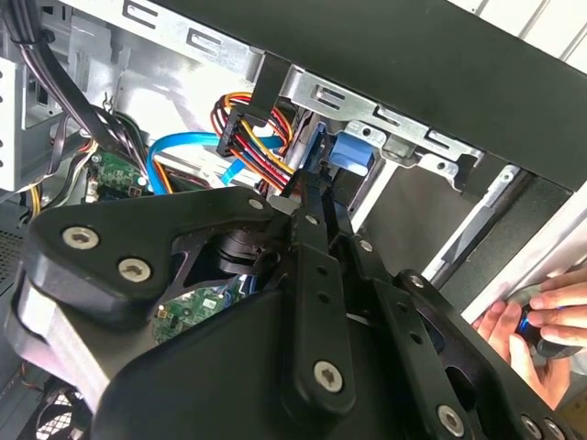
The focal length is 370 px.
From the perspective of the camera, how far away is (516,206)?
145mm

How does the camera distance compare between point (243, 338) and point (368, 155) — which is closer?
point (243, 338)

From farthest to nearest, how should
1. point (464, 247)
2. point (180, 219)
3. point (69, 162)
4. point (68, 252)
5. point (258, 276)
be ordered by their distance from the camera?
point (69, 162), point (464, 247), point (258, 276), point (180, 219), point (68, 252)

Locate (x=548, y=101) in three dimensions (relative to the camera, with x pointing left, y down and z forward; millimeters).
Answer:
(-89, -41, 125)

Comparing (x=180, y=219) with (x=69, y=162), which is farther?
(x=69, y=162)

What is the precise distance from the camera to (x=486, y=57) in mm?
119

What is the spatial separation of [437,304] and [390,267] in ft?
0.46

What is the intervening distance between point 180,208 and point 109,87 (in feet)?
0.63

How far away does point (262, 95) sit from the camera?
132mm

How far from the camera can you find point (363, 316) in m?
0.10

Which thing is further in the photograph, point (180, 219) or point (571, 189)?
point (571, 189)

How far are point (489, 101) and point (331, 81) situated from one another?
0.182ft

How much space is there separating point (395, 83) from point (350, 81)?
1.6cm

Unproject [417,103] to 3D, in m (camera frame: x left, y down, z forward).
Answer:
(-0.045, -0.041, 0.128)

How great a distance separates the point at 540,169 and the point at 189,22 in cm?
13.8

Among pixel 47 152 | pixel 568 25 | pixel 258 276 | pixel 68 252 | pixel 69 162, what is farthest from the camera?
pixel 69 162

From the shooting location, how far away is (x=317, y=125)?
0.16 m

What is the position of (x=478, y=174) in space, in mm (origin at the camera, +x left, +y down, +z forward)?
(-74, -17, 144)

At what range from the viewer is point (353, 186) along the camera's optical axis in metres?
0.17

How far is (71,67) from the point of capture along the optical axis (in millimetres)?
232

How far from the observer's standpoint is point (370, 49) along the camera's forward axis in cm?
12.0

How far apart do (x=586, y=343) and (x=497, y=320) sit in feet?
0.25

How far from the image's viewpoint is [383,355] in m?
0.08
